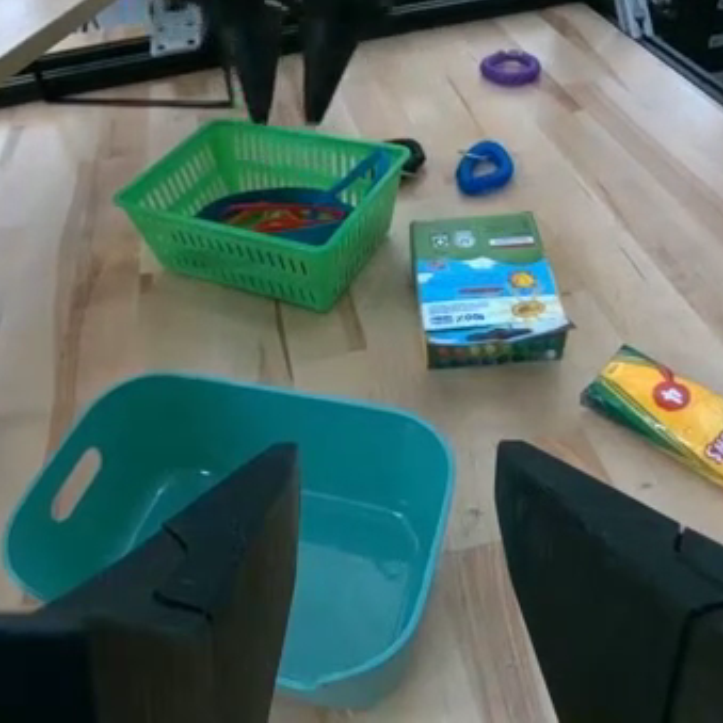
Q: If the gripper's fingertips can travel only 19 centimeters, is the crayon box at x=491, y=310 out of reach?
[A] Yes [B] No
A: A
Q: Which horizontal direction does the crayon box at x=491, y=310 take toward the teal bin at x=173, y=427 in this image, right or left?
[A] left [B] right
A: A
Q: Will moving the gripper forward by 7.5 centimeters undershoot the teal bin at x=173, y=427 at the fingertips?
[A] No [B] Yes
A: B
